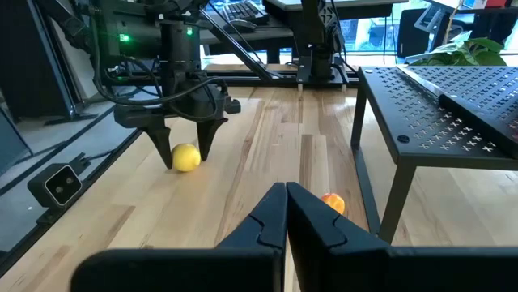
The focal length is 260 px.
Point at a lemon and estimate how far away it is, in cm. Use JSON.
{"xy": [186, 152], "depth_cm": 40.1}
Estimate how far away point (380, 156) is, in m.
0.427
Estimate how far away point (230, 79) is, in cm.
69.3
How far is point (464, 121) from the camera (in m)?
0.246
